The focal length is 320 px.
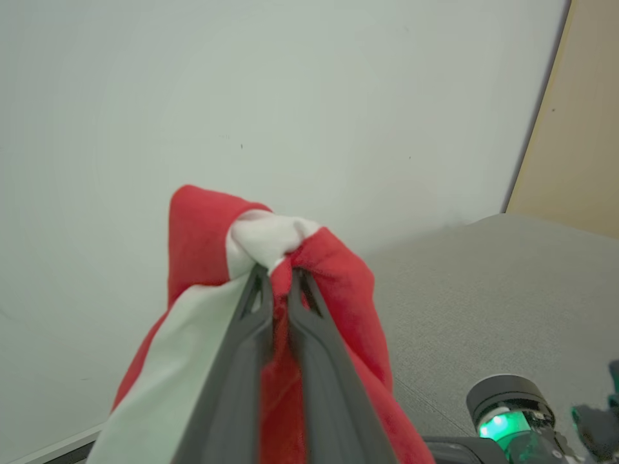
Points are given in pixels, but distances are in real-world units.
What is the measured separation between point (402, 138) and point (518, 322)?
542 millimetres

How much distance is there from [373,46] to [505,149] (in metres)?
0.904

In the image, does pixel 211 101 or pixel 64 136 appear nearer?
pixel 64 136

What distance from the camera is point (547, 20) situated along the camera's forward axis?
122.2 cm

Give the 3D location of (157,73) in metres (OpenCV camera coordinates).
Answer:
(-0.233, -0.245, 0.464)

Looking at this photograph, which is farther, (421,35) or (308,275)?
(421,35)

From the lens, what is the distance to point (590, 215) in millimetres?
1172

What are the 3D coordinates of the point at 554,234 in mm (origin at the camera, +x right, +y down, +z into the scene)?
(661, 7, 912)

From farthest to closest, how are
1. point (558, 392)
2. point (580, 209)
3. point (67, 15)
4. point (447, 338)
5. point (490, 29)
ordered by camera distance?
point (580, 209) → point (490, 29) → point (447, 338) → point (558, 392) → point (67, 15)

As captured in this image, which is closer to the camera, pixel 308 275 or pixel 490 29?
pixel 308 275

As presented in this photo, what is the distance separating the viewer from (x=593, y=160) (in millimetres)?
1149

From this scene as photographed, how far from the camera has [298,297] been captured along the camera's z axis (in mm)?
93

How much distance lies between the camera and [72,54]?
1.269 ft

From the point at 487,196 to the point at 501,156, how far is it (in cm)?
16.4

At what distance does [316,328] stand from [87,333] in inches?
23.47

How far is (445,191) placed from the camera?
114.8 centimetres

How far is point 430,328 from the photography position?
533 mm

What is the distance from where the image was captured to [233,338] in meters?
0.073

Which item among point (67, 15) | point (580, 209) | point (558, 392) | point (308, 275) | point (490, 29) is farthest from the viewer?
point (580, 209)

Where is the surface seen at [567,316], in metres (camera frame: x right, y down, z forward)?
(0.442, 0.146, 0.570)

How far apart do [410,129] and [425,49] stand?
195mm

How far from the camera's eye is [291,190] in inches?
28.14

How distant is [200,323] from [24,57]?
47.9 cm
